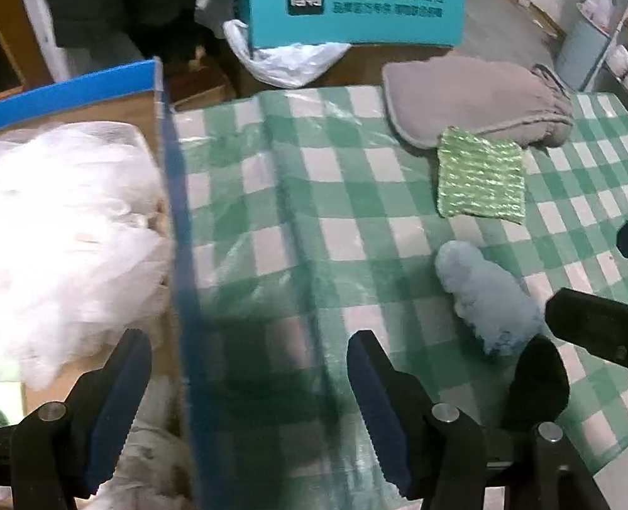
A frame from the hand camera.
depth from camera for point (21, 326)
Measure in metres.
About 0.154 m
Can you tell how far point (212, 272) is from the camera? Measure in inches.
About 10.8 in
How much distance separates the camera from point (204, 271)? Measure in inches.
About 10.8 in
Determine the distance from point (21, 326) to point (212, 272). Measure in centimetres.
About 14.3 cm
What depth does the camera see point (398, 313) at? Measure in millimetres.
About 269 mm
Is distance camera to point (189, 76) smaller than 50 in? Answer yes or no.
Yes
